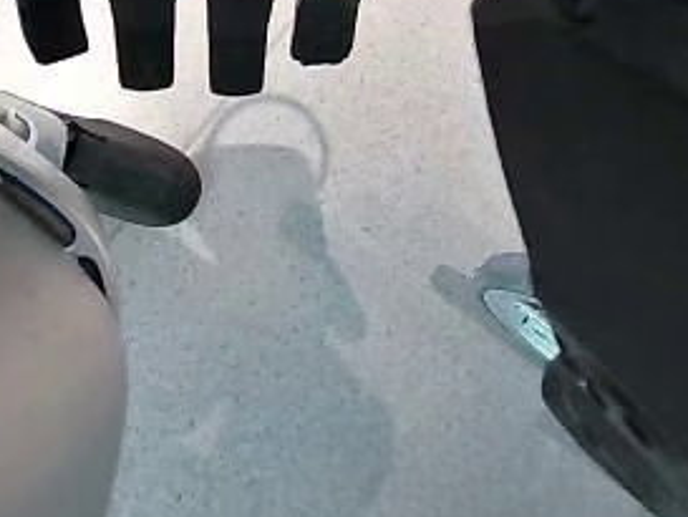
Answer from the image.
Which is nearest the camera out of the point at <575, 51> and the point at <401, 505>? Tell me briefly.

the point at <575, 51>

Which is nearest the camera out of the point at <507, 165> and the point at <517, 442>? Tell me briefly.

the point at <507, 165>

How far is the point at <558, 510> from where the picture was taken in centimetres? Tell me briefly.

Approximately 69.7 centimeters.

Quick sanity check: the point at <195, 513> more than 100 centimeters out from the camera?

no

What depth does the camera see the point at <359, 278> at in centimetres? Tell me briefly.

Maybe 63.3 centimeters.

